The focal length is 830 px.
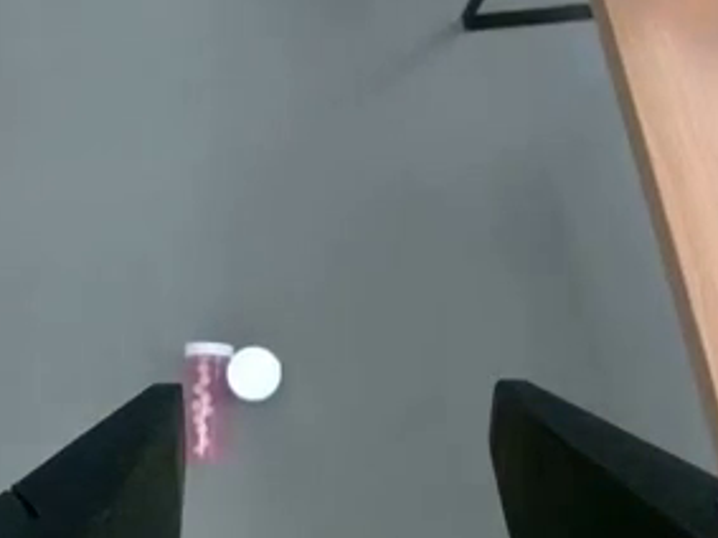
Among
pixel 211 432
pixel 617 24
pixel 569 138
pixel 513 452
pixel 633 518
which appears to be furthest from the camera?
pixel 569 138

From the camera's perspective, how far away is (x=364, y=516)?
17.60 inches

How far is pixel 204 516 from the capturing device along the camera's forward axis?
432mm

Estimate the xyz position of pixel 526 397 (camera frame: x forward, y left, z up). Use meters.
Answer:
(0.103, -0.020, -0.016)

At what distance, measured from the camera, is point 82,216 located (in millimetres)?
467

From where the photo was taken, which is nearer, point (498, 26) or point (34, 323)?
point (34, 323)

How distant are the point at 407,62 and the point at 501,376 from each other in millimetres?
205

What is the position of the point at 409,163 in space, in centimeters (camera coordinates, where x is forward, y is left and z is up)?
(51.1, -2.9, 6.4)

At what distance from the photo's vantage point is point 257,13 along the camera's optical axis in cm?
52.3

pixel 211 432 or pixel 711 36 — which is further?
pixel 211 432

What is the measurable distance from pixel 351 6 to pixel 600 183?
7.57 inches

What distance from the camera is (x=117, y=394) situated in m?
0.443

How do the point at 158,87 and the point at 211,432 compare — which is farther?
the point at 158,87

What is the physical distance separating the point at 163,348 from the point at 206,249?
63mm

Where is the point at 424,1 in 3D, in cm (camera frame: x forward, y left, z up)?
(54.6, -4.1, 17.3)

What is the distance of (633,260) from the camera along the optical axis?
0.517 meters

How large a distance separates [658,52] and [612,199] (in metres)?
0.152

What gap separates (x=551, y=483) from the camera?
0.301 feet

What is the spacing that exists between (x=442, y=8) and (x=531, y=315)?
20.7 centimetres

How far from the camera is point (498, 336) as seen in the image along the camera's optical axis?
49.0cm

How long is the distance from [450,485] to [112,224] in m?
0.241

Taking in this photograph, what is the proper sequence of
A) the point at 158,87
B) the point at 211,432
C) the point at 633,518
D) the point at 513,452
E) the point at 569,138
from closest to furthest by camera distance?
the point at 633,518
the point at 513,452
the point at 211,432
the point at 158,87
the point at 569,138

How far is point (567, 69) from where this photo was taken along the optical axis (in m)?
0.548
